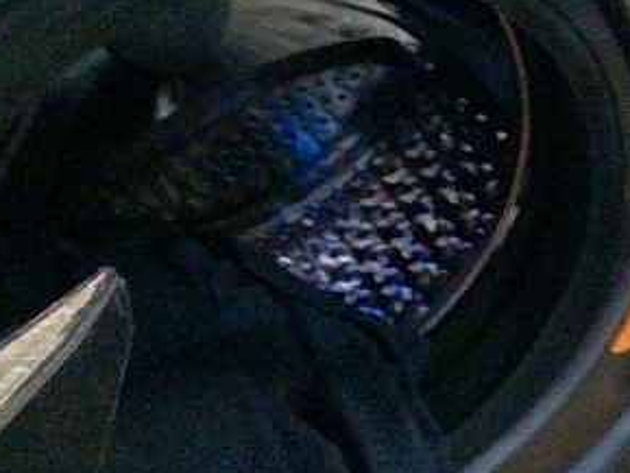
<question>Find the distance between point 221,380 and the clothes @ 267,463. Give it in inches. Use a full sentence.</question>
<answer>The vector from point 221,380 to the clothes @ 267,463 has a length of 2.0 inches.</answer>
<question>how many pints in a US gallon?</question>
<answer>8 pints</answer>
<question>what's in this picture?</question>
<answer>A view into a round opening, apparently a washer or dryer drum, with dark fabric inside and shiny speckled highlights on the inner surface.</answer>
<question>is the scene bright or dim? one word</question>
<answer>Dim</answer>
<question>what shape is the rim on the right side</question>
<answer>Curved, like part of a circle</answer>
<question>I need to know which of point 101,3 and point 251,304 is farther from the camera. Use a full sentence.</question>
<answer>Of point 101,3 and point 251,304, the more remote from the camera is point 251,304.</answer>
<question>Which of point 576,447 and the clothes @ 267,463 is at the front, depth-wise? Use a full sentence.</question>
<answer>Between point 576,447 and the clothes @ 267,463, the one that comes first in depth is the clothes @ 267,463.</answer>
